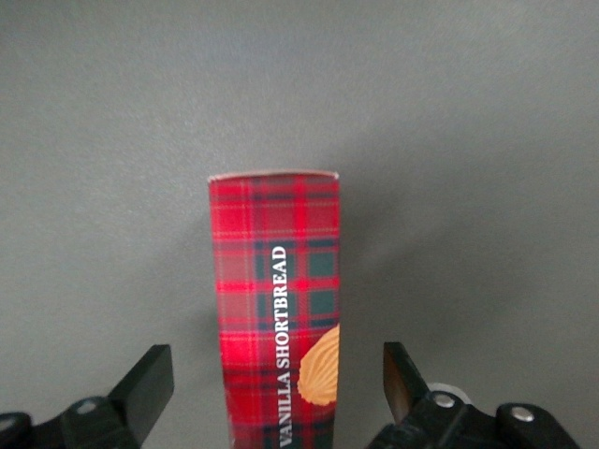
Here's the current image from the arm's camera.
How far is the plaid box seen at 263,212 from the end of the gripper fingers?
7.8 cm.
